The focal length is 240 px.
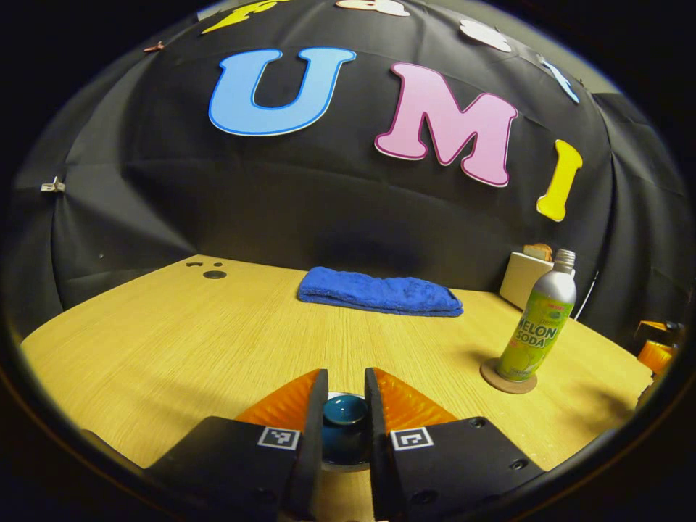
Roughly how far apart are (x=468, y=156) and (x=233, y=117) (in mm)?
621

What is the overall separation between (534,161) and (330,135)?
63.7cm

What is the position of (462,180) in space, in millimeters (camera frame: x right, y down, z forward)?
(301, -244, 538)

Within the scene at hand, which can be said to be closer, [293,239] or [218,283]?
[218,283]

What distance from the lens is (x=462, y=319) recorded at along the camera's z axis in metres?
0.45

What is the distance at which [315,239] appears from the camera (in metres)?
0.59

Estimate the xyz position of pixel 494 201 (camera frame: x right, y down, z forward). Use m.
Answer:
(0.419, -0.197, 0.563)

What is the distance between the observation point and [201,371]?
186 mm

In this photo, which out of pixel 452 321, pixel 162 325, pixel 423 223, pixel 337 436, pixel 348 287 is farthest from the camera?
pixel 423 223

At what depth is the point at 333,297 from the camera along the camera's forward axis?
457 mm

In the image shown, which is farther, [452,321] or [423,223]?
[423,223]

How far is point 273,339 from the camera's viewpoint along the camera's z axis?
0.29 meters

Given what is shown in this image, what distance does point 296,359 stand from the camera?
25.4 cm

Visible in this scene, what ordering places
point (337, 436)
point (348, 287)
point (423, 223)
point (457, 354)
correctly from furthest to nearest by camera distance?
point (423, 223), point (348, 287), point (457, 354), point (337, 436)

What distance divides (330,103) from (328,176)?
22.2 cm

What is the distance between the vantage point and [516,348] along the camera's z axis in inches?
8.25

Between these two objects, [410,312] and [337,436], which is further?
[410,312]

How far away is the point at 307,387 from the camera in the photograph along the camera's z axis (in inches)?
4.39

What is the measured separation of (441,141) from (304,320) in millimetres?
566

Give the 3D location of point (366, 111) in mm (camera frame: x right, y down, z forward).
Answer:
(42, -414, 459)

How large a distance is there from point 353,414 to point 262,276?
51.0 centimetres

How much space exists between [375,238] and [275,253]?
267 mm

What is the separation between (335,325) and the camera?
0.37m
